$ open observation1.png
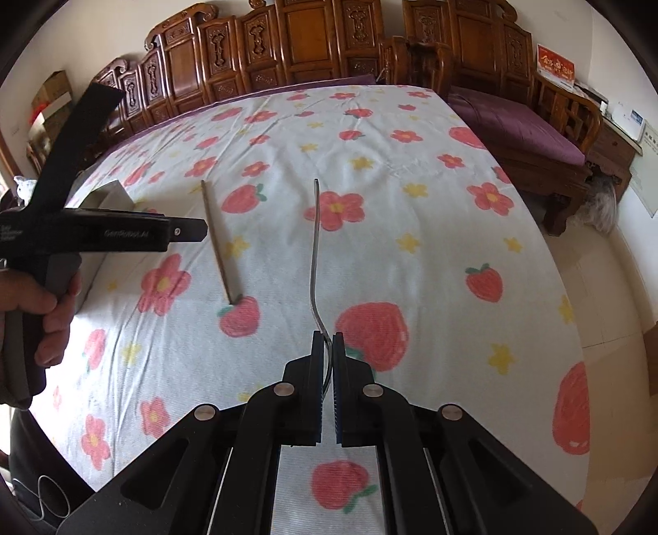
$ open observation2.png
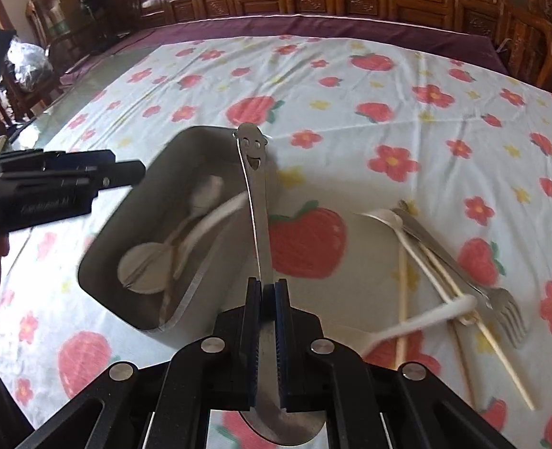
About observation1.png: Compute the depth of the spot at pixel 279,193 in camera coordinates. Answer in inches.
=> 10.1
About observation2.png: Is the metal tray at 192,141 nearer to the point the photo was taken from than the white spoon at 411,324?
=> no
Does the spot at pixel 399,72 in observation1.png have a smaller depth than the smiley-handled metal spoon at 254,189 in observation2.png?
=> no
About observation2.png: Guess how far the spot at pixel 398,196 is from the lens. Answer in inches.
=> 11.0
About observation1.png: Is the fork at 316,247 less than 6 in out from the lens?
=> no
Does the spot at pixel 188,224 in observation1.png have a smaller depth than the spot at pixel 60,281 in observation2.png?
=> yes
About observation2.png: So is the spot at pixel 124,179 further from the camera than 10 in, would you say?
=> no
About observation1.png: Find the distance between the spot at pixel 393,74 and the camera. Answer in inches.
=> 21.2
